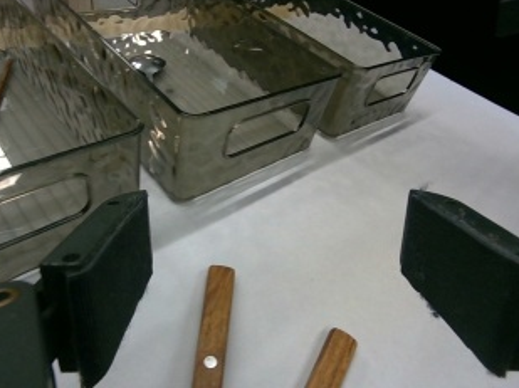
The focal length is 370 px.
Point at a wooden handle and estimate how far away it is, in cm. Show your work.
Location: (333, 360)
Edge pixels: (319, 356), (347, 368)
Apparent size = √((347 − 319)² + (368 − 356)²) = 30 px
Physical size ≈ 1.6 cm
Depth = focal length × physical size ÷ apparent size = 370 × 1.6 ÷ 30 = 19.7 cm
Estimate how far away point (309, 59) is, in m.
0.313
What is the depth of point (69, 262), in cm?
6.6
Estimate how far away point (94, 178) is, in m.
0.190
